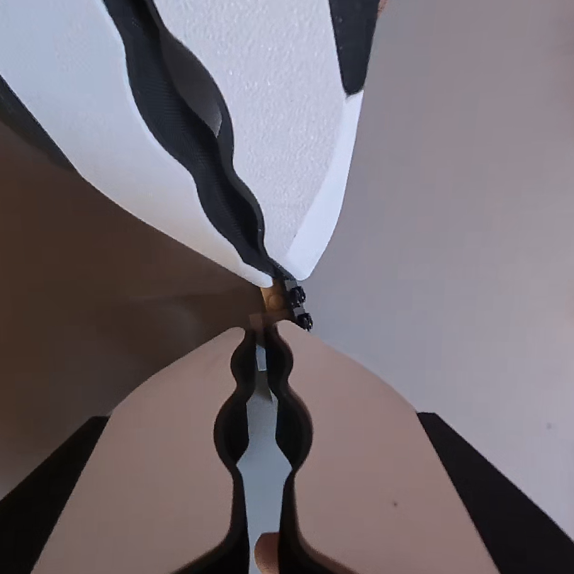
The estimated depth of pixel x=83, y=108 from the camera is 0.101 meters.
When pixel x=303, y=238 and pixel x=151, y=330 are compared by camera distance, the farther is pixel x=151, y=330.
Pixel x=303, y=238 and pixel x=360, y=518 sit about 0.065 meters from each other.
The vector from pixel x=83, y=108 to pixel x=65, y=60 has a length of 0.009 meters.
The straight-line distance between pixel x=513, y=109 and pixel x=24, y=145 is 0.141 meters.
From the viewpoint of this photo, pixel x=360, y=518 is 0.071 meters away.
